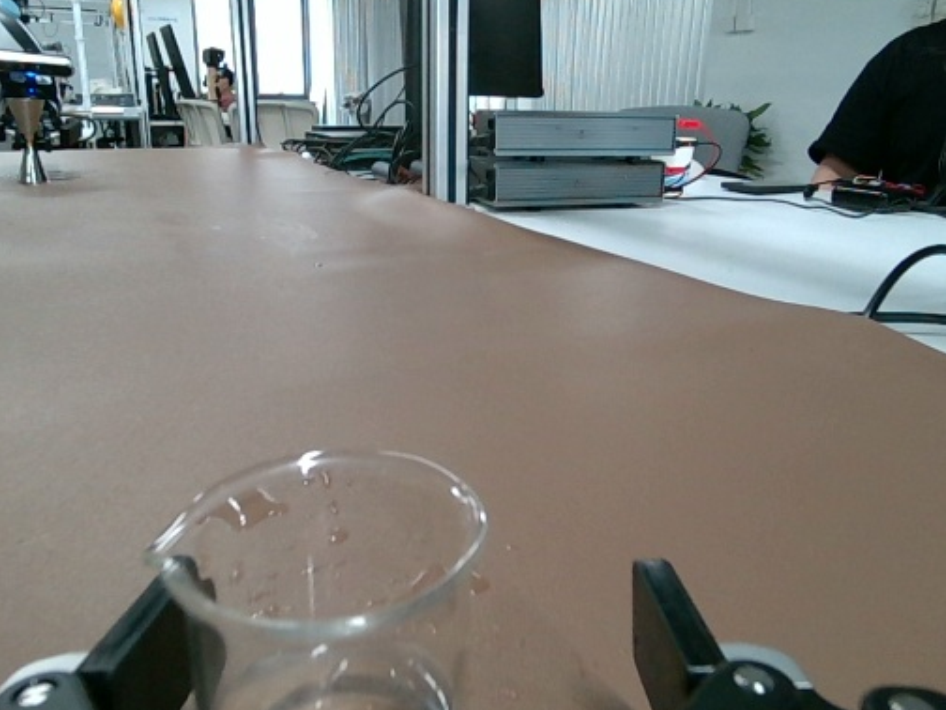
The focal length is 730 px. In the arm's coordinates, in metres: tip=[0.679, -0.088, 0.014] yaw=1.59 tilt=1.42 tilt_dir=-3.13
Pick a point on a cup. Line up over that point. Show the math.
Cup: at (318, 570)
Going straight down, the gripper lands at: (421, 601)
Error right in the picture ≈ -0.025 m
Error up in the picture ≈ 0.006 m
Picture right, in the arm's axes = (cos(yaw), sin(yaw)) = (cos(1.59), sin(1.59)) = (-0.019, 1.000)
Picture up, in the arm's axes = (-sin(yaw), cos(yaw)) = (-1.000, -0.019)
Move = error right × picture right + error up × picture up = -0.025 × (-0.019, 1.000) + 0.006 × (-1.000, -0.019) = (-0.006, -0.025) m
Target = tip + move = (0.679, -0.088) + (-0.006, -0.025) = (0.673, -0.113) m
Length of the move = √((-0.006)² + (-0.025)²) = 0.026 m
Lined up before moving (within 0.02 m)? 0.026 ≥ 0.02, so no
